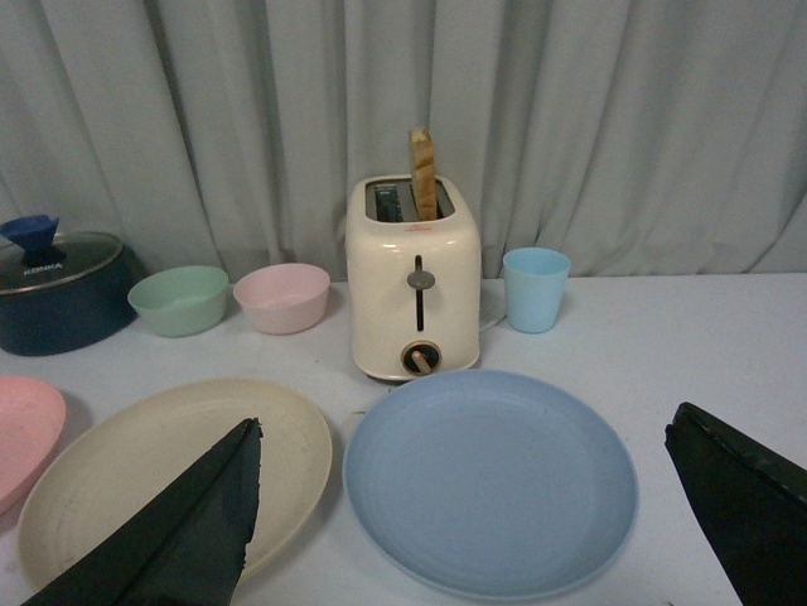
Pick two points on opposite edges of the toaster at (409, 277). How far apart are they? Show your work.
True span ≈ 12.8 cm
Edge pixels: (348, 281), (481, 273)
Span in the image = √((481 - 348)² + (281 - 273)²) = 133 px
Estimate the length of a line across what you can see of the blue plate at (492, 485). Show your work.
True span ≈ 22.2 cm
Edge pixels: (344, 484), (636, 484)
Span in the image = 636 - 344 = 292 px
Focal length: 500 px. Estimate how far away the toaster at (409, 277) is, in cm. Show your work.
Depth = focal length · true span / span in the image = 500 · 12.8 / 133 = 48.1 cm
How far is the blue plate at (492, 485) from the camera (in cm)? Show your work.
Depth = focal length · true span / span in the image = 500 · 22.2 / 292 = 38.0 cm
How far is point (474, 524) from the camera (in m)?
0.375
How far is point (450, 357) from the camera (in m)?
0.505
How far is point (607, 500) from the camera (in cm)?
38.1
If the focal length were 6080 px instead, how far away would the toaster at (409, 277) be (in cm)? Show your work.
Depth = focal length · true span / span in the image = 6080 · 12.8 / 133 = 585.1 cm
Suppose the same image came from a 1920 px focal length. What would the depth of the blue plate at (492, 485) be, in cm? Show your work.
Depth = focal length · true span / span in the image = 1920 · 22.2 / 292 = 146.0 cm
